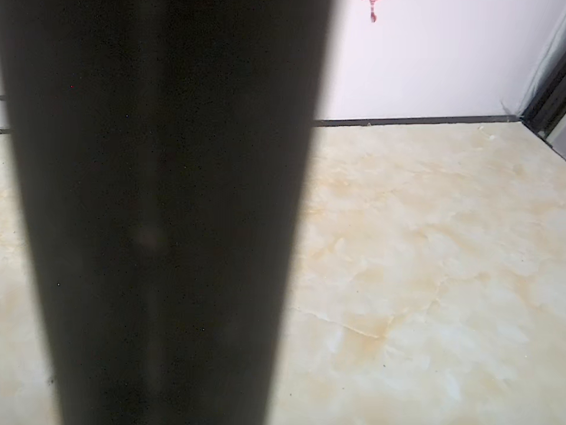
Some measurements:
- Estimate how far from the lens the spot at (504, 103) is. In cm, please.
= 69.2
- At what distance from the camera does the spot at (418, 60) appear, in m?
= 0.603
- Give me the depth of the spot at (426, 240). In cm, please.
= 45.6
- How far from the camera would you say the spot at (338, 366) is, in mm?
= 341
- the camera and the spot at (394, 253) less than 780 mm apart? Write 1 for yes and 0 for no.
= 1
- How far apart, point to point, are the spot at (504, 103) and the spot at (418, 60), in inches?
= 6.5
